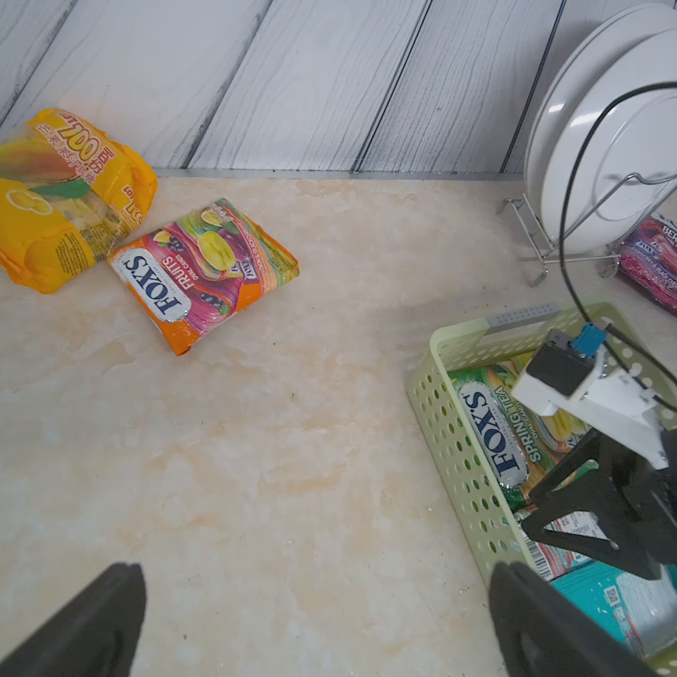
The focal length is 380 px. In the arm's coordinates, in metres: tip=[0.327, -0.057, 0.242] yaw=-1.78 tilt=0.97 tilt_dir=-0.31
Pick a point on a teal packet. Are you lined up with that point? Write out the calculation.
Teal packet: at (649, 614)
Going straight down, the gripper lands at: (262, 577)
Offset right in the picture ≈ 0.309 m
Offset up in the picture ≈ -0.025 m
Picture right, in the arm's axes = (cos(yaw), sin(yaw)) = (cos(-1.78), sin(-1.78)) = (-0.208, -0.978)
Picture up, in the arm's axes = (-sin(yaw), cos(yaw)) = (0.978, -0.208)
Move = offset right × picture right + offset up × picture up = 0.309 × (-0.208, -0.978) + (-0.025) × (0.978, -0.208) = (-0.089, -0.297) m
Goal = tip + move = (0.327, -0.057) + (-0.089, -0.297) = (0.238, -0.354) m
Length of the move = √((-0.089)² + (-0.297)²) = 0.310 m
Lined up (within 0.02 m)? 0.310 ≥ 0.02, so no
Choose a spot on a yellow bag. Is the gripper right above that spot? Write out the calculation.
Yellow bag: at (47, 193)
Going straight down, the gripper lands at: (262, 577)
Offset right in the picture ≈ -0.222 m
Offset up in the picture ≈ 0.298 m
Picture right, in the arm's axes = (cos(yaw), sin(yaw)) = (cos(-1.78), sin(-1.78)) = (-0.208, -0.978)
Picture up, in the arm's axes = (-sin(yaw), cos(yaw)) = (0.978, -0.208)
Move = offset right × picture right + offset up × picture up = -0.222 × (-0.208, -0.978) + 0.298 × (0.978, -0.208) = (0.338, 0.155) m
Goal = tip + move = (0.327, -0.057) + (0.338, 0.155) = (0.665, 0.098) m
Length of the move = √(0.338² + 0.155²) = 0.372 m
Lined up (within 0.02 m)? 0.372 ≥ 0.02, so no
